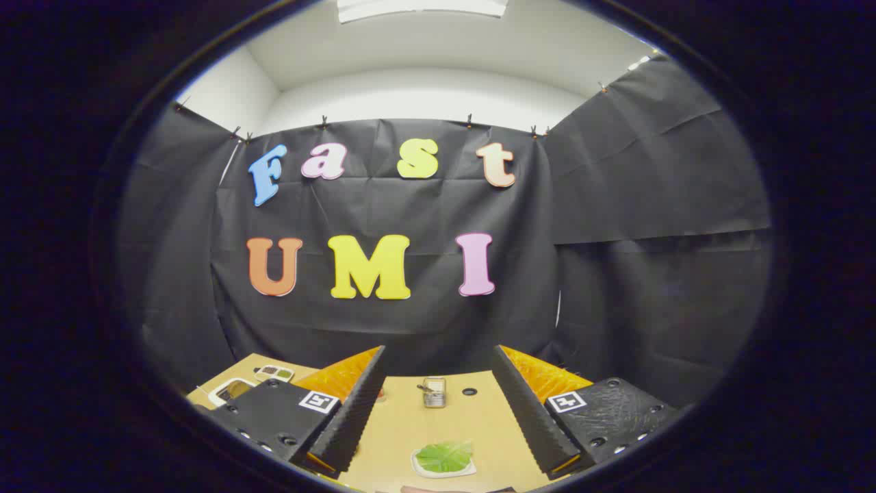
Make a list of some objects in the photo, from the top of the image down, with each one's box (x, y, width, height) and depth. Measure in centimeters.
1. black curtain: [211, 120, 347, 255]; 96.4 cm
2. yellow letter M: [328, 235, 83, 64]; 90.9 cm
3. orange letter U: [246, 238, 56, 58]; 77.2 cm
4. metal mesh pen holder: [423, 377, 23, 31]; 54.4 cm

